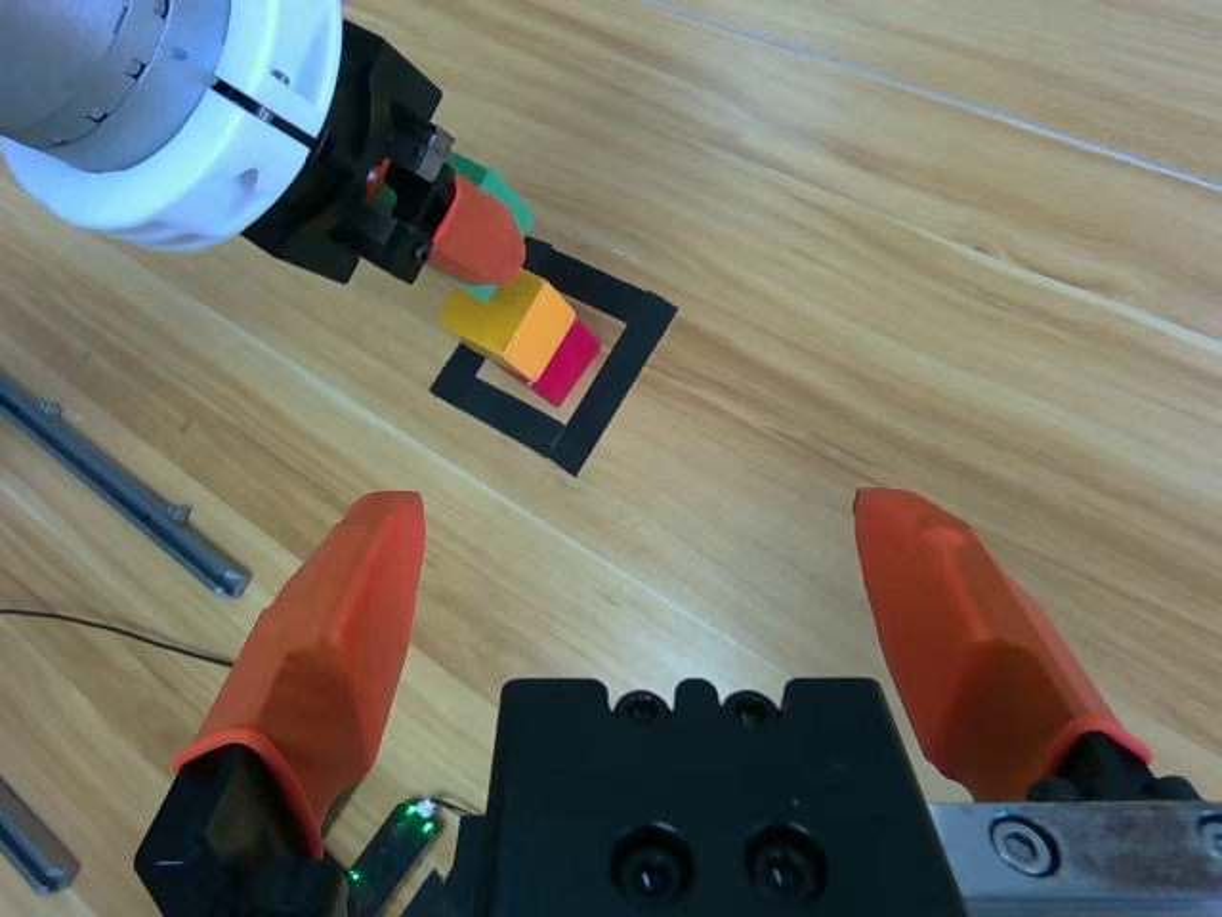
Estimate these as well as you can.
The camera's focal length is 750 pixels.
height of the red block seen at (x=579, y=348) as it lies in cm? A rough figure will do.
It's 4 cm tall.
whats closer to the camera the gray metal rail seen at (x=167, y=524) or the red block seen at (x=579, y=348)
The red block is closer.
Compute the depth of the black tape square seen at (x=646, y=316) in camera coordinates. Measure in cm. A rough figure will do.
It's about 39 cm away.
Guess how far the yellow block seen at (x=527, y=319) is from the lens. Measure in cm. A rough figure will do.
32 cm.
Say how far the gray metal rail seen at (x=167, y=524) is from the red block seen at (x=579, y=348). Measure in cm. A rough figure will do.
That's roughly 27 cm.
